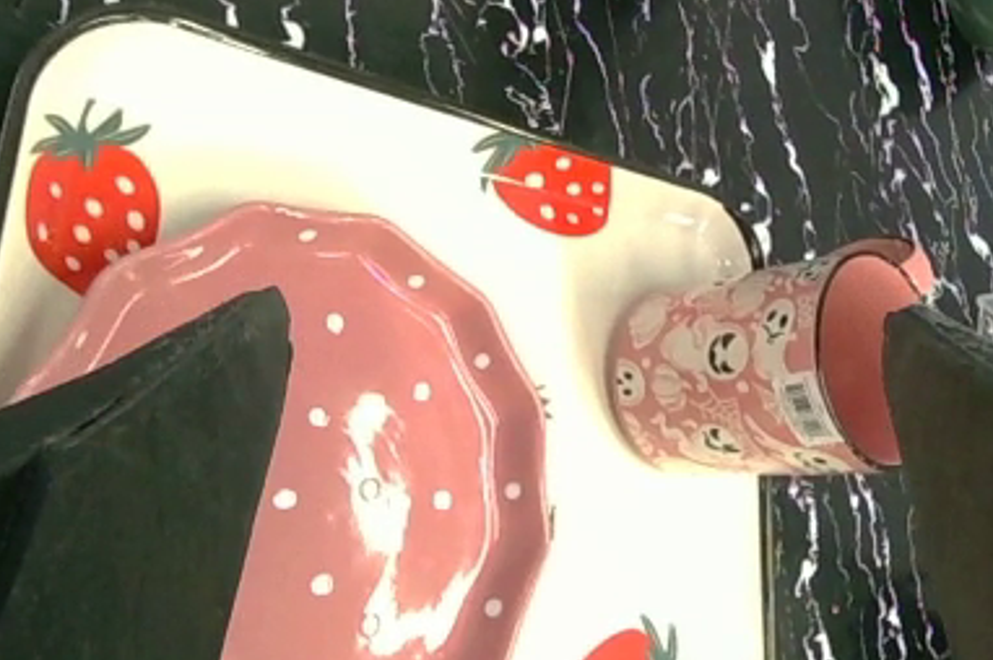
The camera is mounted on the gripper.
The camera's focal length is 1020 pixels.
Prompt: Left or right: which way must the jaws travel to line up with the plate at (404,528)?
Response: That's left.

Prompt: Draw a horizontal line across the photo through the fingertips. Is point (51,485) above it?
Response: No.

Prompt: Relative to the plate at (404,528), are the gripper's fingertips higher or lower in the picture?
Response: In the picture, the gripper's fingertips appear higher than the plate at (404,528).

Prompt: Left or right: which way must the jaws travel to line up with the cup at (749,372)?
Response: That's right.

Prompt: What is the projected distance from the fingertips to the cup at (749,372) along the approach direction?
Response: The cup at (749,372) is 117 millimetres ahead.

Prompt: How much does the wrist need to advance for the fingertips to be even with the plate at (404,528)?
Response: The plate at (404,528): 59 millimetres.

